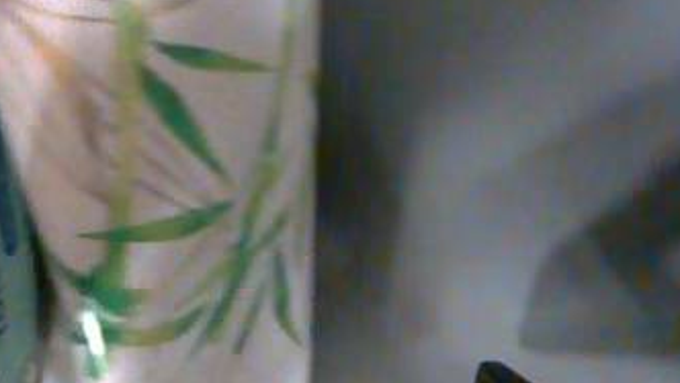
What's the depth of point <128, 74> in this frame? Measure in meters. 0.07
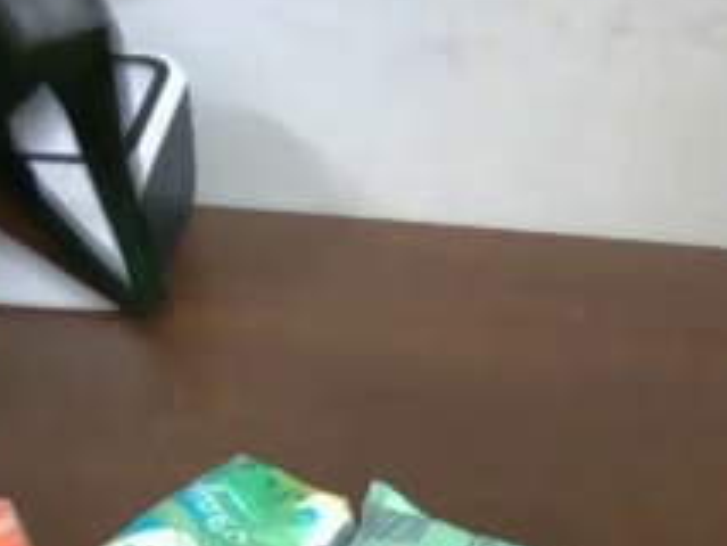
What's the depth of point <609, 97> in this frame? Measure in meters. 0.59
